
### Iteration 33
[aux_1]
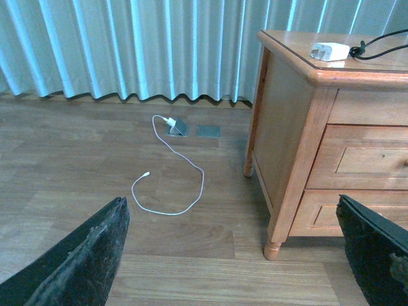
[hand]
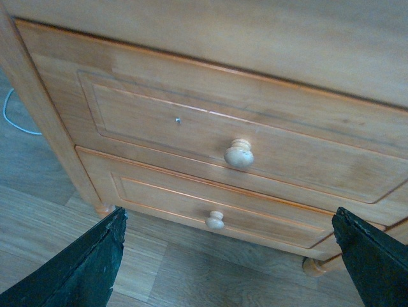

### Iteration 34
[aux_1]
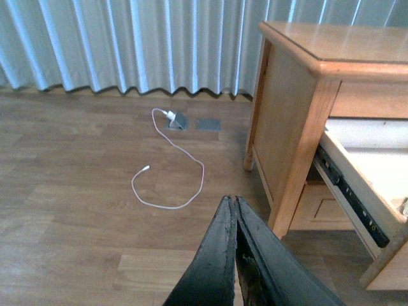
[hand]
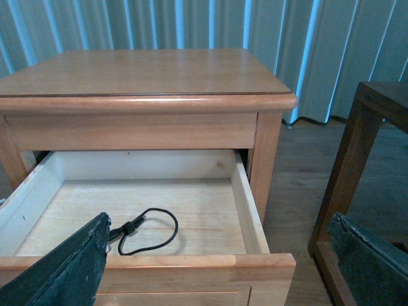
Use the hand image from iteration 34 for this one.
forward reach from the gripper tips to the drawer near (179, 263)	3.6 in.
